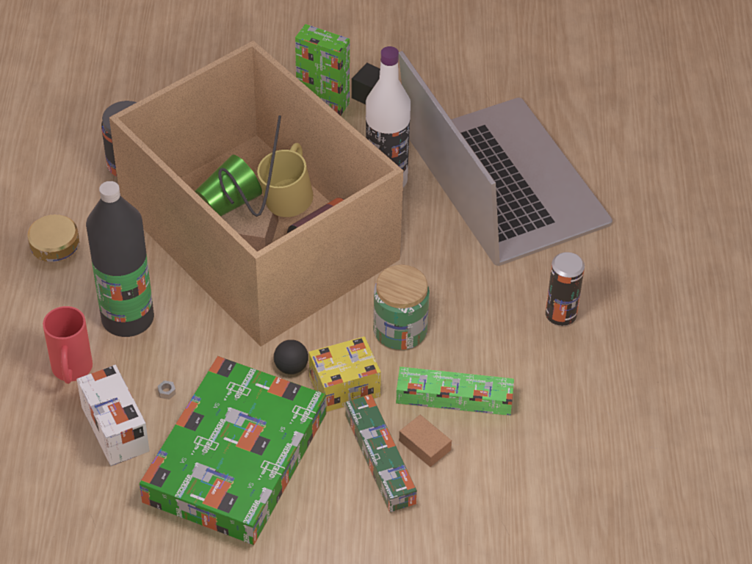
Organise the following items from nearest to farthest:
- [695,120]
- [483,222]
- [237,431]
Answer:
[237,431], [483,222], [695,120]

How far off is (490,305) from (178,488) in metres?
0.642

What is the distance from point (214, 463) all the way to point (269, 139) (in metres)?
0.725

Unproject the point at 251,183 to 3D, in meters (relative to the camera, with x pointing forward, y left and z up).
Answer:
(3.032, 0.209, 0.165)

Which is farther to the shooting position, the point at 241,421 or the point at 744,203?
the point at 744,203

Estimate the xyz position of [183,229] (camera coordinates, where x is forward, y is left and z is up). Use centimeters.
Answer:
(297.3, 31.7, 8.7)

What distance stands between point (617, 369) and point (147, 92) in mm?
1037

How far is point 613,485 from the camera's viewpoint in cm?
279.6

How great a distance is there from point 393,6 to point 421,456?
3.492 ft

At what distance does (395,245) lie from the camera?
305.0 cm

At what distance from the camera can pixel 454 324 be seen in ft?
9.835

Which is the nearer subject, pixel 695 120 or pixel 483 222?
pixel 483 222

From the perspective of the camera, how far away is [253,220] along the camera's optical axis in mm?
3053

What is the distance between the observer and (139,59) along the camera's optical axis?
3401 millimetres

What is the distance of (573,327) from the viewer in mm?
2998

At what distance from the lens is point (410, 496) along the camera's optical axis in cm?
274.6

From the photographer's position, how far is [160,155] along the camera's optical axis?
3123mm
